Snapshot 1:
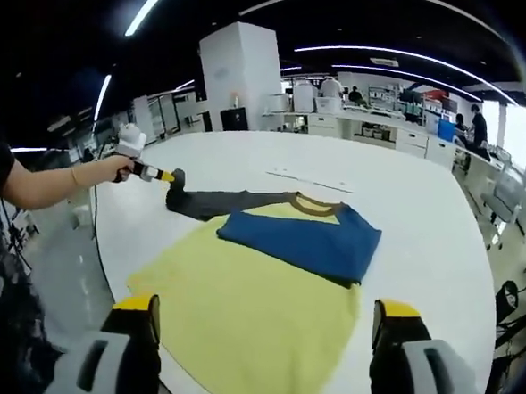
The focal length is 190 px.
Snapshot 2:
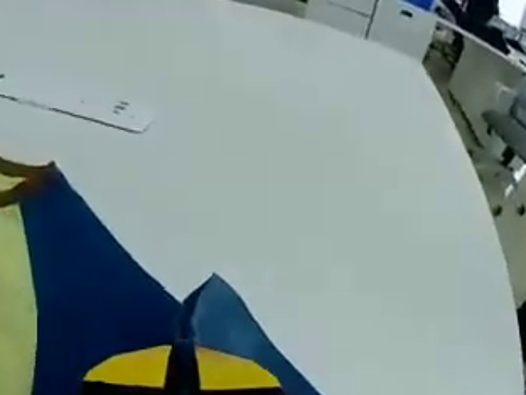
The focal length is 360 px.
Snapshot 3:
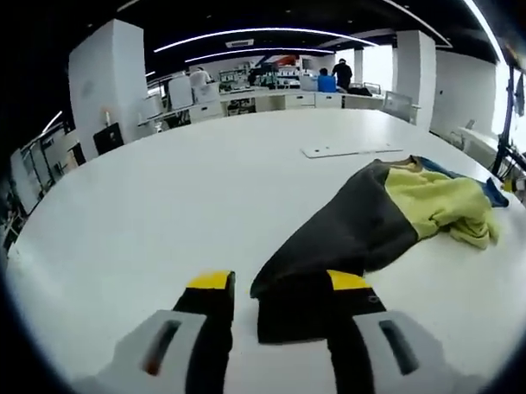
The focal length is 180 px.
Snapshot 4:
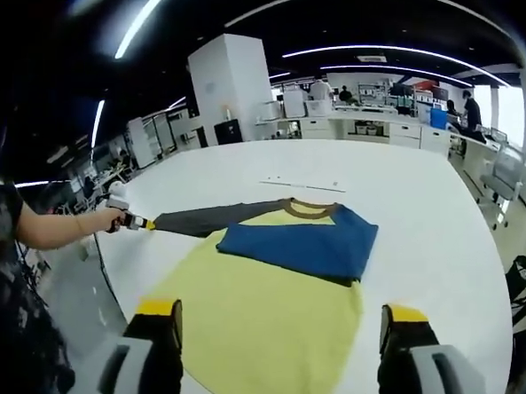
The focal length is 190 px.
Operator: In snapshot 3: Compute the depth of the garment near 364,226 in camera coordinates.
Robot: 0.6ft
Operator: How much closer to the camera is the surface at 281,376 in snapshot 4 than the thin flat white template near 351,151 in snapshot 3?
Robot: 0.8ft
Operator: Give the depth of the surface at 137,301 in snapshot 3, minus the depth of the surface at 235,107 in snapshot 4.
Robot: -8.3ft
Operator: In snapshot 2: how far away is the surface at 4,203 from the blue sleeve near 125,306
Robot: 0.5ft
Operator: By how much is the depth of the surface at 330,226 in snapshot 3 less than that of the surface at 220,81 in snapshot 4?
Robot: 7.7ft
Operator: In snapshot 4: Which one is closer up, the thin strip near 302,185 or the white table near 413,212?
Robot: The white table
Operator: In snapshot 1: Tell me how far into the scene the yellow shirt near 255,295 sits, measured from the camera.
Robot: 0.8ft
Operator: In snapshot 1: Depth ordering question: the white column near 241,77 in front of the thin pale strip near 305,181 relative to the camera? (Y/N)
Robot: N
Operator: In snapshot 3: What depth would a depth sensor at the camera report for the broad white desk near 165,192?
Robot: 1.1ft
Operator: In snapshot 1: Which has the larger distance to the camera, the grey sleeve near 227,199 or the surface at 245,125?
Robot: The surface at 245,125
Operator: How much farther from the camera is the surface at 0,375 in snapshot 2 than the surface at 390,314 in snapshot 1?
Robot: 0.3ft
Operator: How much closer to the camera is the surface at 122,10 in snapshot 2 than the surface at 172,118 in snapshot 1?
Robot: 16.0ft
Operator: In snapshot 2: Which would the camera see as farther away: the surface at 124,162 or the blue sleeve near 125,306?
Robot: The surface at 124,162
